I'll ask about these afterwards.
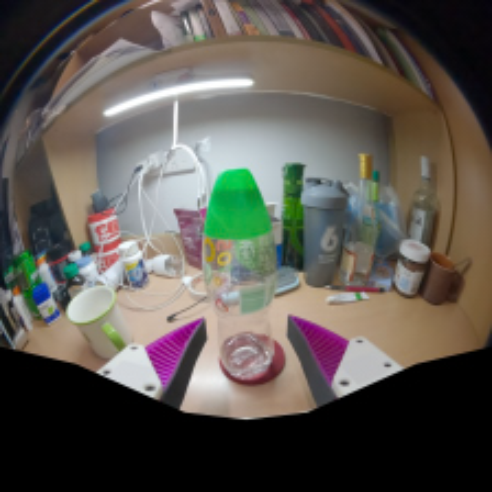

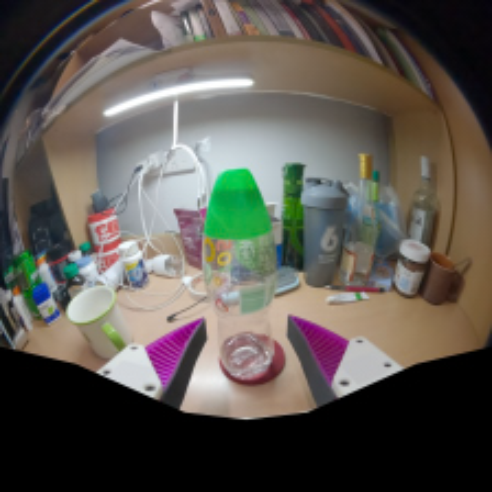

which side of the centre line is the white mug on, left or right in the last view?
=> Left
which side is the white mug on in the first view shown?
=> Left
